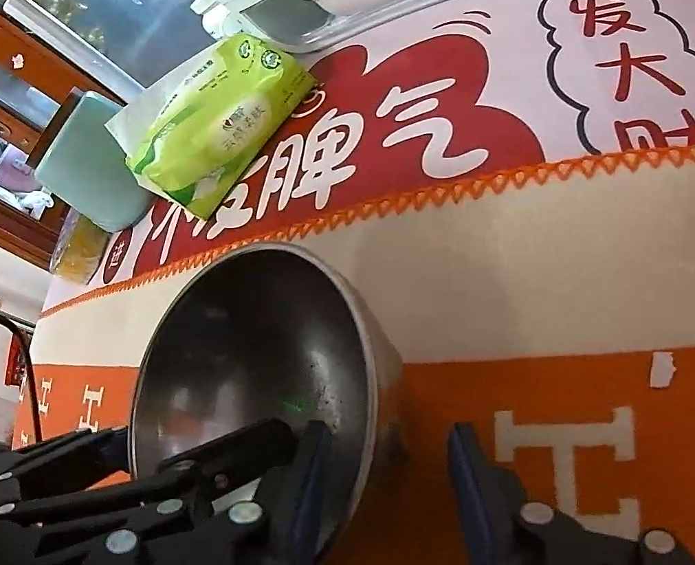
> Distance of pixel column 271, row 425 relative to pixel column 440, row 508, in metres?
0.065 m.
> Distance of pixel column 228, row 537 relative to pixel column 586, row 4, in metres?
0.290 m.
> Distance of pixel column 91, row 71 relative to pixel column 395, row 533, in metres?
0.569 m.
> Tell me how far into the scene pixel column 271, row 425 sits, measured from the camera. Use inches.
5.6 in.
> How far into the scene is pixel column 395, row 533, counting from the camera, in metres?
0.123 m.
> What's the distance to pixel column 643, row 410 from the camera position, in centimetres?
9.6 cm.
